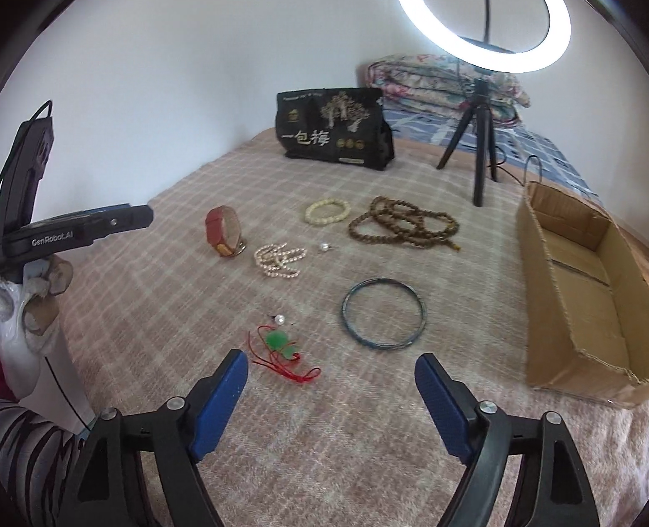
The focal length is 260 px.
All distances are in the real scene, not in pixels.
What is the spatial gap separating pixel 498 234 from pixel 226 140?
25.90 inches

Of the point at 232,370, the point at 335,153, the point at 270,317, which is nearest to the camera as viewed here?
the point at 232,370

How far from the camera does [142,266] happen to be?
0.297 m

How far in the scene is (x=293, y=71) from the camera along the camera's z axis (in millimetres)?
682

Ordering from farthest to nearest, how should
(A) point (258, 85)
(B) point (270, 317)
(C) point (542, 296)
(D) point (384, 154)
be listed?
(A) point (258, 85) → (D) point (384, 154) → (B) point (270, 317) → (C) point (542, 296)

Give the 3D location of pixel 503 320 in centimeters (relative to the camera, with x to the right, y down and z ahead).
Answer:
(15.6, 4.6, 18.0)

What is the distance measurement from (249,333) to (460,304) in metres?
0.183

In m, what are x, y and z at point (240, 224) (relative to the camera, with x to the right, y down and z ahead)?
(-0.111, -0.053, 0.328)

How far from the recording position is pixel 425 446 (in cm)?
12.0

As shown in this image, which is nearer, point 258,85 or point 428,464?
point 428,464

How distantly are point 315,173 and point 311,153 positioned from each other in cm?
8.1

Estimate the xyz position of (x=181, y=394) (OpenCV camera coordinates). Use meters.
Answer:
(-0.117, 0.103, 0.163)

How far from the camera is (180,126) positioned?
472 millimetres

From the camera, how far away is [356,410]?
14.7 cm

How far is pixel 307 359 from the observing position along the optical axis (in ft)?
0.588

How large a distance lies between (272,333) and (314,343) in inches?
1.46

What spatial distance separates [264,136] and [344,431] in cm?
73.0

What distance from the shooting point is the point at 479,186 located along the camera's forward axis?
0.325m

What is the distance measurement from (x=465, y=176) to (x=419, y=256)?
0.883 ft

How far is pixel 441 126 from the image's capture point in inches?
29.60

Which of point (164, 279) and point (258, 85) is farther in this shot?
point (258, 85)

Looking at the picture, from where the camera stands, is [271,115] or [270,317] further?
[271,115]

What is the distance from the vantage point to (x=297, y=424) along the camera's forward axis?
14.4 cm
